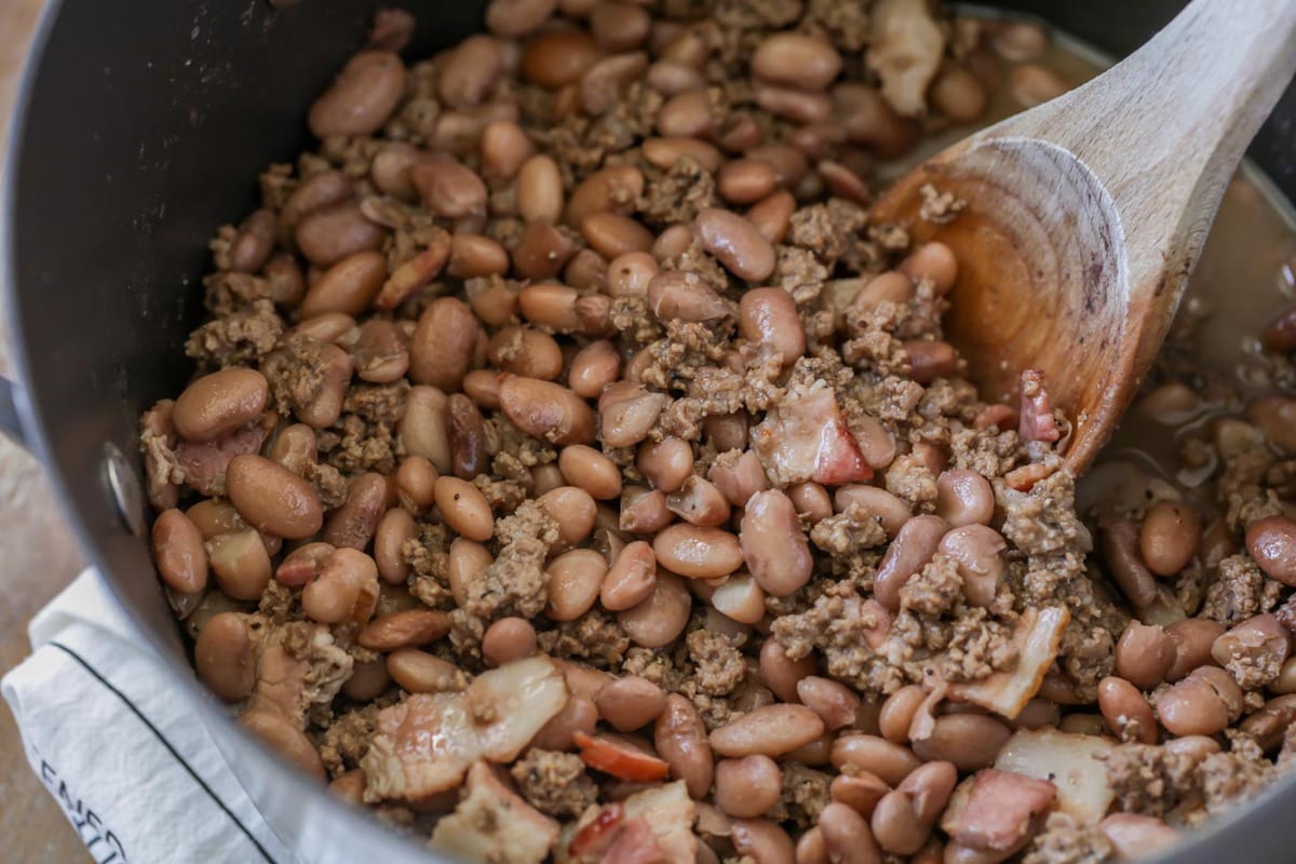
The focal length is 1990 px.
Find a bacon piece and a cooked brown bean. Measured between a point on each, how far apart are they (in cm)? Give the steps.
Bacon piece: at (809, 441), depth ≈ 31.8 cm
Cooked brown bean: at (685, 745), depth ≈ 29.7 cm
Gap across the image ≈ 5.0 cm
Depth gap = 31.8 - 29.7 = 2.1 cm
Total distance = √(gap across the image² + depth gap²) = √(5.0² + 2.1²) = 5.4 cm
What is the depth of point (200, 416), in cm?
30.9
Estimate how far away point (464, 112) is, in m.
0.365
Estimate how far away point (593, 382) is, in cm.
32.8
